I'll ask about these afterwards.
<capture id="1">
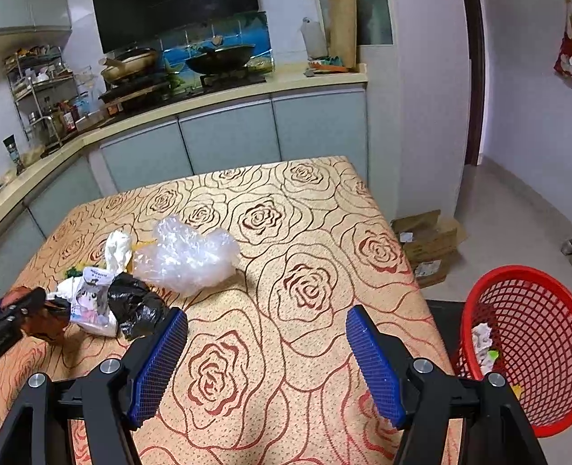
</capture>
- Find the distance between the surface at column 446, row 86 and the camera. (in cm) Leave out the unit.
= 72.1
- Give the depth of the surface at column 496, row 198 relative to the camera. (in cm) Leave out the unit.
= 148.6
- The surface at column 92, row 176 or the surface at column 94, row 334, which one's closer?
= surface at column 94, row 334
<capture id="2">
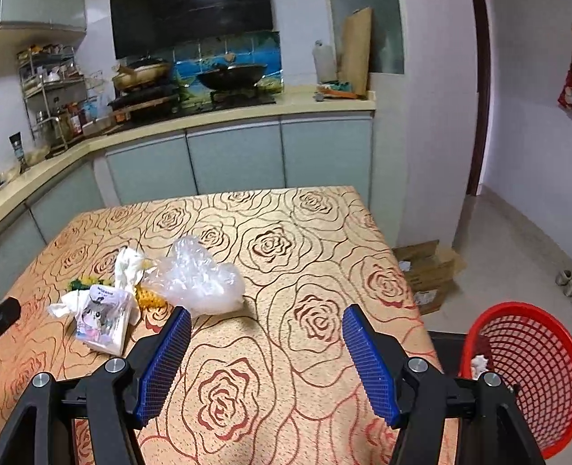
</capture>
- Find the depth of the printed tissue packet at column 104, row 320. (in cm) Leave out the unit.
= 22.5
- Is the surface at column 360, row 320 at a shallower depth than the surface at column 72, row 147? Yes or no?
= Yes
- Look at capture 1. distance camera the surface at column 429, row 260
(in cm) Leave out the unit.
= 96.0
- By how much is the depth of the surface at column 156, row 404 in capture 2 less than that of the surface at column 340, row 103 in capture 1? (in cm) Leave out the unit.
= 92.2
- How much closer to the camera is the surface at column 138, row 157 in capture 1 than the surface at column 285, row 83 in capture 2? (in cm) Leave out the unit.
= 41.6
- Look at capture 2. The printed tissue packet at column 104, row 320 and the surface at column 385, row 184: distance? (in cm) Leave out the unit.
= 103.6
